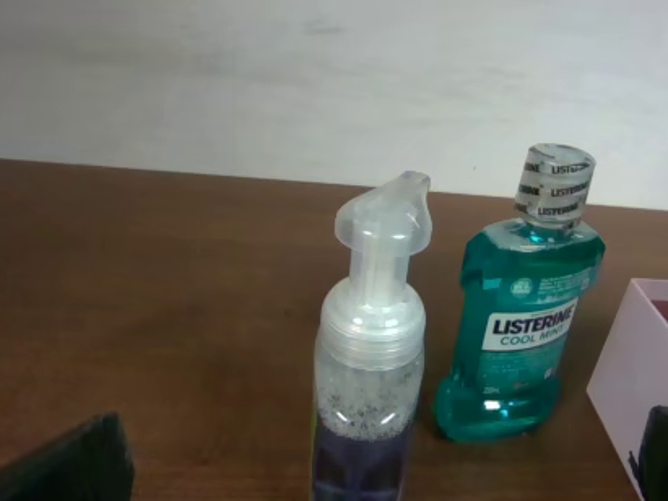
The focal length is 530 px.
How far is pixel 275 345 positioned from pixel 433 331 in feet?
0.39

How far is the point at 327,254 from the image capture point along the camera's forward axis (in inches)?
19.24

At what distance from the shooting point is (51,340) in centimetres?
37.6

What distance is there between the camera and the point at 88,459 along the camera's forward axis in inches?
3.44

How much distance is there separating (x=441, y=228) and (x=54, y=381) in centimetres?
36.2

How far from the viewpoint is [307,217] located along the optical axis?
0.55 m

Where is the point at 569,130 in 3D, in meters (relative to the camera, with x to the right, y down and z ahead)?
(0.269, -0.136, 0.574)

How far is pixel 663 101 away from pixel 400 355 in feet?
1.75

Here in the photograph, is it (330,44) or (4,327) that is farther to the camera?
(330,44)

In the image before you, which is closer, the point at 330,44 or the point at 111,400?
the point at 111,400

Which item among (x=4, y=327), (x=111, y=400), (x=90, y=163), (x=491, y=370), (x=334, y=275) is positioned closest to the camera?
(x=491, y=370)

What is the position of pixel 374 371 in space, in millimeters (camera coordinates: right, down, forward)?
(16, 45, 196)

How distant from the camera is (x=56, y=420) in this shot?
0.32 m

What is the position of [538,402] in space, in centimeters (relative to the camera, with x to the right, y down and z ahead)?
(11.9, 8.9, 29.5)

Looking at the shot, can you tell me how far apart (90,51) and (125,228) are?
20.3 centimetres

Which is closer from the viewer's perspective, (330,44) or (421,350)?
(421,350)

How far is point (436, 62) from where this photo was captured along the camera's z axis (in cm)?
55.1

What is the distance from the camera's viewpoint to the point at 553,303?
0.826 ft

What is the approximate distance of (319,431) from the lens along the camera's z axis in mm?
217

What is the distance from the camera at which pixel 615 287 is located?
458mm

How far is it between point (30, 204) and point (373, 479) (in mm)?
477

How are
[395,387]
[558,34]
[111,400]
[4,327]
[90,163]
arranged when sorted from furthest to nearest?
[90,163]
[558,34]
[4,327]
[111,400]
[395,387]

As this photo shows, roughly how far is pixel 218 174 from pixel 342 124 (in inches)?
6.19
